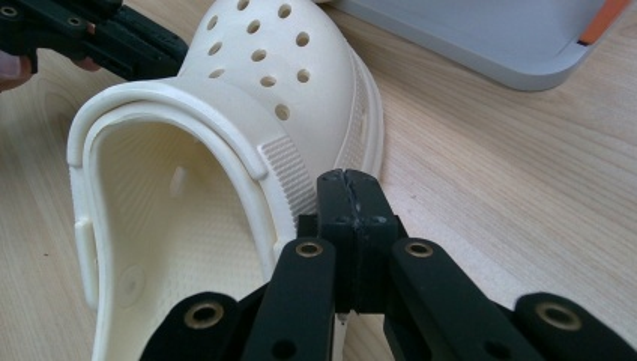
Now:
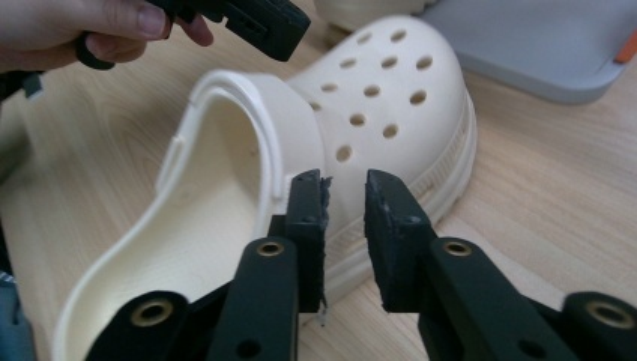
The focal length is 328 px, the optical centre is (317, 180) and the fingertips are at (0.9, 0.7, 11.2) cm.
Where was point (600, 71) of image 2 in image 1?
[562, 52]
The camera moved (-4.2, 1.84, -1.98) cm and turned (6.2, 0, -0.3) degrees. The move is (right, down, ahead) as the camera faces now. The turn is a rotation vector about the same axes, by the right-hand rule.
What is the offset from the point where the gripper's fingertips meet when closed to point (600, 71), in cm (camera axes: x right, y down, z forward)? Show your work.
Match in image 1: (562, 52)
Lens distortion: small
Without the rotation = (562, 52) rotated by (-6.2, 0, 0.3) degrees = (554, 93)
Parallax in x = 554 - 600 = -46 px
Pixels from centre = 554 - 317 = 237 px
Depth = (focal length * move right - pixels from centre * move ahead) / parallax = (328 * (-4.2) - 237 * (-1.98)) / (-46) = (-1377.6 - (-469.26)) / (-46) = -908.34 / (-46) = 19.7 cm
Right of the camera = (x - centre x) * depth / focal length = (600 - 317) * 19.7 / 328 = 17.0 cm
Down from the camera = (y - centre y) * depth / focal length = (71 - 180) * 19.7 / 328 = -6.5 cm
From the fingertips = (right, down, depth) - fingertips = (17.0, -6.5, 19.7) - (0.9, 0.7, 11.2) = (16.1, -7.2, 8.5) cm
Would the fingertips close on that exact spot? no
